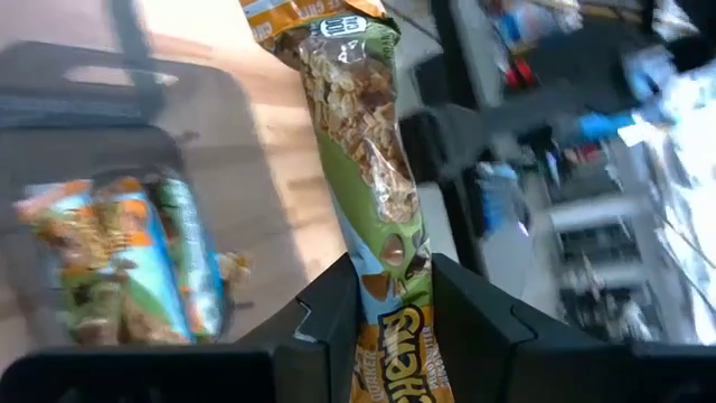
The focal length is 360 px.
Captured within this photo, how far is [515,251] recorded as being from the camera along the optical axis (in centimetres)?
95.7

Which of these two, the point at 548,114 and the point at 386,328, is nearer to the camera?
the point at 386,328

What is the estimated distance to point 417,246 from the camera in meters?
0.087

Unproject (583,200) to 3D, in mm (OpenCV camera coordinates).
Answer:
(2526, -43, 4088)

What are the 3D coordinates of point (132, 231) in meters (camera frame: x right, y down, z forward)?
(-0.133, 0.015, 0.210)

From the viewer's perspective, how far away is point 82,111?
0.240 meters

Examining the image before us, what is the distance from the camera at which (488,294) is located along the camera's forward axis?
0.076 m

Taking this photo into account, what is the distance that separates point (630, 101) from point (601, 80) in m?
0.042

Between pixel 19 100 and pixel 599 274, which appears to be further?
pixel 599 274

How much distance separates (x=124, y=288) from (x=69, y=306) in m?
0.024

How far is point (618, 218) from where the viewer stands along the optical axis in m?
3.931

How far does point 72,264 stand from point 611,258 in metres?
4.936

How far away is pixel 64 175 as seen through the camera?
0.733 feet

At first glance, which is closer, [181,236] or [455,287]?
[455,287]

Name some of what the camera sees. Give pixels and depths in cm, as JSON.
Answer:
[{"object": "green-and-gold granola bar", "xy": [364, 146], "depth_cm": 8.4}]

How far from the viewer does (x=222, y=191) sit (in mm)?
318

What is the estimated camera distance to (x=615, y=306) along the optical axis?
414.5 centimetres

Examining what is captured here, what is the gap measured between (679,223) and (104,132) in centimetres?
461.7
